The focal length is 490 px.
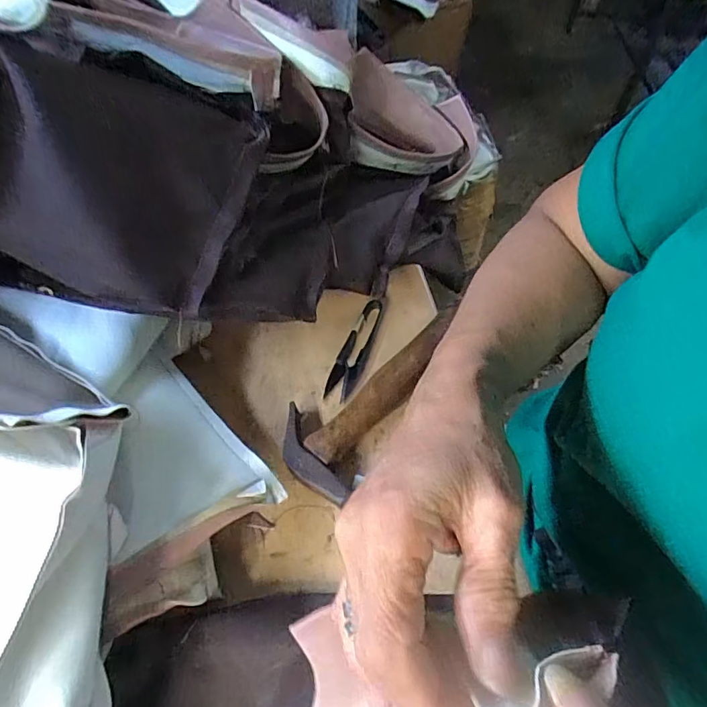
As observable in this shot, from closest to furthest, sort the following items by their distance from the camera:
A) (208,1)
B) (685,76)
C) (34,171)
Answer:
(685,76), (34,171), (208,1)

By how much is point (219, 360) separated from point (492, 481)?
11.63 inches

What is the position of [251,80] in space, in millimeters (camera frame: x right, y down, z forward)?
(-78, -208, 371)

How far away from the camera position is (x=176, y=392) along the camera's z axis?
344 millimetres

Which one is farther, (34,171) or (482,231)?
(482,231)

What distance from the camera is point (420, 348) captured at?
1.240 ft

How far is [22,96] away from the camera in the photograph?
255 millimetres

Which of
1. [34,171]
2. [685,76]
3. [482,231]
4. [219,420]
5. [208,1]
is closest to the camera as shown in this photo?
[685,76]

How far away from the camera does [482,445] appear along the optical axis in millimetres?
170

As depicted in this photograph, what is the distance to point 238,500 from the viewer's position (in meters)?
0.30

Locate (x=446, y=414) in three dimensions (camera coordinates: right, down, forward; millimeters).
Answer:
(35, 23, 183)

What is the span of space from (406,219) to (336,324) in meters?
0.11

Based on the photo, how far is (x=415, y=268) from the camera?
0.46 metres

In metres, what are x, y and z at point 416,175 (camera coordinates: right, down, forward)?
(0.067, -0.189, 0.515)

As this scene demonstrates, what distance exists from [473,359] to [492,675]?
0.380 ft

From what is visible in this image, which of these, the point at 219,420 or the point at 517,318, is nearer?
the point at 517,318

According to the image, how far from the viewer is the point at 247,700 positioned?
0.28 m

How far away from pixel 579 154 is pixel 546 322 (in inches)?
80.59

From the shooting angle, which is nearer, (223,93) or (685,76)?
(685,76)

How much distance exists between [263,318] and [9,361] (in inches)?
6.13

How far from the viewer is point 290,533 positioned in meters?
0.33

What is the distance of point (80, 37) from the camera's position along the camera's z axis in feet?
1.15

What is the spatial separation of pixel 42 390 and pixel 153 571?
0.12m
